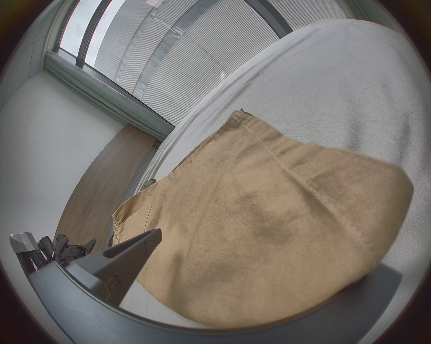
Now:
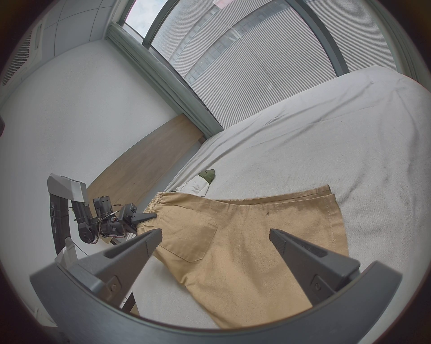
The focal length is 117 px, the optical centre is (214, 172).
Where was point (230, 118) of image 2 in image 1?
[181, 115]
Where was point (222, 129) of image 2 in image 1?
[174, 127]
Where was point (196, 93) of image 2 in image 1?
[137, 98]
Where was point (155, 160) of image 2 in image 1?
[109, 182]
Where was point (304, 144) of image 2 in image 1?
[238, 108]
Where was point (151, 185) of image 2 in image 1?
[113, 211]
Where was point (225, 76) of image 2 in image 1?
[161, 71]
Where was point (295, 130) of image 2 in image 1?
[230, 98]
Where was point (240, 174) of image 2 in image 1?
hidden
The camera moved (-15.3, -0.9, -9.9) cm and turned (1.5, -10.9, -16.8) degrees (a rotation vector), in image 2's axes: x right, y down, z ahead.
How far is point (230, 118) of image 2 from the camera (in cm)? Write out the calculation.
Match in image 1: (181, 115)
Lens distortion: too large to triangulate
Depth ~ 127.3 cm
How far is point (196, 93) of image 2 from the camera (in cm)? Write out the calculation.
Match in image 1: (137, 98)
Lens distortion: too large to triangulate
Depth ~ 123.1 cm
